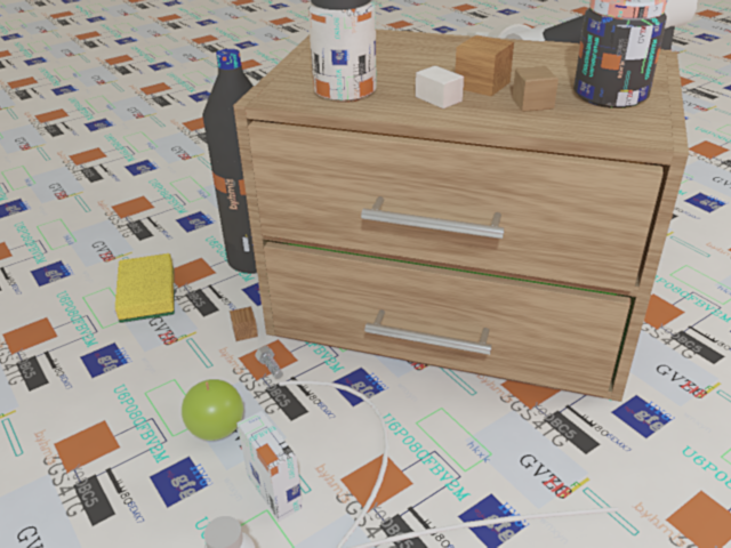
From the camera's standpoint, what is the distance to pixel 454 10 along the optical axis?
79.25 inches

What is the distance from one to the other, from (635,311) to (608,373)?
0.086m

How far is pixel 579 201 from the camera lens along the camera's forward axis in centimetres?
69.0

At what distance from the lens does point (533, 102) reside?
0.719 meters

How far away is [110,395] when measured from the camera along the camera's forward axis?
2.829ft

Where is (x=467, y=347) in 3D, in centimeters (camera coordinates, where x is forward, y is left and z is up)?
(79.2, -11.2, -8.1)

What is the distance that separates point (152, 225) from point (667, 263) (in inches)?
31.09

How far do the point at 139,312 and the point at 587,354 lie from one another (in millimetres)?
571

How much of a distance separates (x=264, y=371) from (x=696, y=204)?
75.4 centimetres

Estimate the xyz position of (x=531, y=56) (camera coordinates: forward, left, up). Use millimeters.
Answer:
(845, -194, 254)

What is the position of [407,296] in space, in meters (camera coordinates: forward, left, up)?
(0.820, -0.047, -0.025)

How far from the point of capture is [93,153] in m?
1.370

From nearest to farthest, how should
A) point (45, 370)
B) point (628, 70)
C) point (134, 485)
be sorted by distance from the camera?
point (628, 70) → point (134, 485) → point (45, 370)

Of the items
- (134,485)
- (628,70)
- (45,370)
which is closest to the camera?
(628,70)

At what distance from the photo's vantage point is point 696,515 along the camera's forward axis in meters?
0.714

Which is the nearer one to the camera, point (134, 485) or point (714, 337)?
point (134, 485)

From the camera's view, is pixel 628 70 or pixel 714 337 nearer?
pixel 628 70

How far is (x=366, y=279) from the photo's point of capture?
2.701 feet

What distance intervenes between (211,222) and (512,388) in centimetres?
56.7

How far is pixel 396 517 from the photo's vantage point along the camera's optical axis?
71.9 centimetres

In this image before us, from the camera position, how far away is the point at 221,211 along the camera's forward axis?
1.008 metres

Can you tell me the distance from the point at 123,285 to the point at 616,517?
2.224 feet
